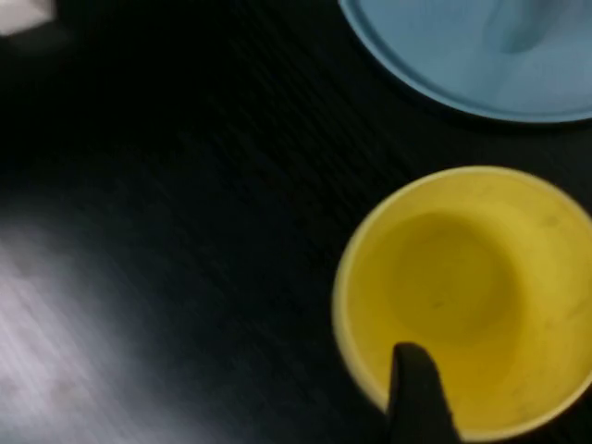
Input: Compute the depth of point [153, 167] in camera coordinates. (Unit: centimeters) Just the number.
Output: 29.3
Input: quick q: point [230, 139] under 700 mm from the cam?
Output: yes
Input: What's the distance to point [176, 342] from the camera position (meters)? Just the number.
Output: 0.286
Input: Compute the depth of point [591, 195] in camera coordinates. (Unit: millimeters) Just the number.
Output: 260
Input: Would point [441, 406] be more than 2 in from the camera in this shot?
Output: yes
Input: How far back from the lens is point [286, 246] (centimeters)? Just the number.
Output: 27.9
